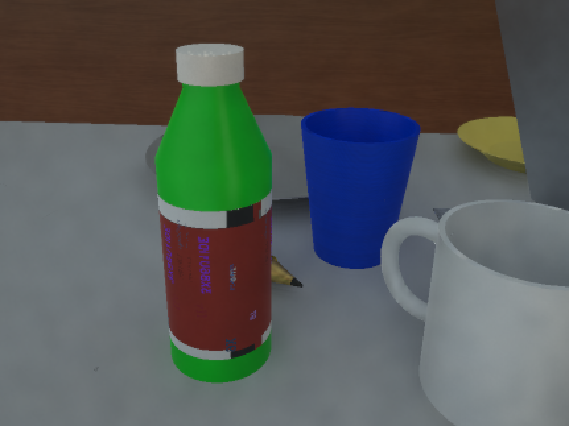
The additional distance from the camera to the cup @ 355,180, beyond the mug @ 511,330, is 120 mm.
From where the picture was taken, the spot at pixel 491,201 is about 297 mm away.
From the viewpoint of this photo, the spot at pixel 428,359 is 286 mm away.
Along the camera's viewing axis, the bottle @ 215,220 is 257 mm out.
The vector from the spot at pixel 428,359 to the cup @ 355,180 has a length of 121 mm.
Along the camera's viewing axis, the spot at pixel 210,334 is 285 mm out.
